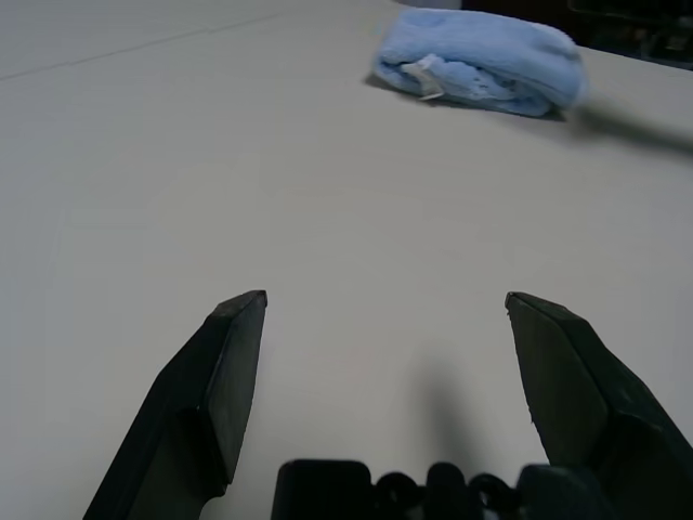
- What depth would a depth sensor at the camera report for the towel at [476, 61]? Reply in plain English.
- It's roughly 37.7 centimeters from the lens.
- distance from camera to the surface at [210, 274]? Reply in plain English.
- About 20.5 centimeters from the camera.
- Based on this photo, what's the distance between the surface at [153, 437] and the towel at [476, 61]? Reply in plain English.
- My estimate is 40.1 centimeters.
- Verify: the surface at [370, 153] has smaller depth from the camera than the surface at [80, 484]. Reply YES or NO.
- NO.
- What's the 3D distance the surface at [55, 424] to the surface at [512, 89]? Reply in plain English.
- Roughly 41.1 centimeters.
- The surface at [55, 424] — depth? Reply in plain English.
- It's 14.4 centimeters away.
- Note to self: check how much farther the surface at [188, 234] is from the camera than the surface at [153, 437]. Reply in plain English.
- By about 15.8 centimeters.
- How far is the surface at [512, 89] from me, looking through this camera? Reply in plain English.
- About 38.9 centimeters from the camera.
